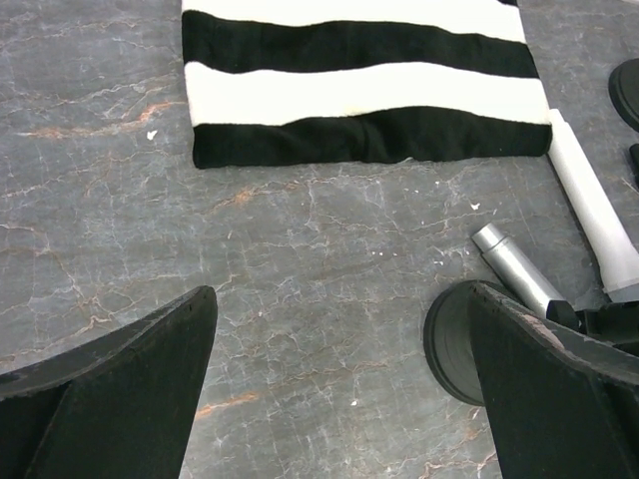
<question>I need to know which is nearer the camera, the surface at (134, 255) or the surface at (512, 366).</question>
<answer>surface at (512, 366)</answer>
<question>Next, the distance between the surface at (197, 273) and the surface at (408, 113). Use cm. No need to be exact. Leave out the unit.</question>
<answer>24</answer>
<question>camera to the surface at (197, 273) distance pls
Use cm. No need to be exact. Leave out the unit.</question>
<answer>36</answer>
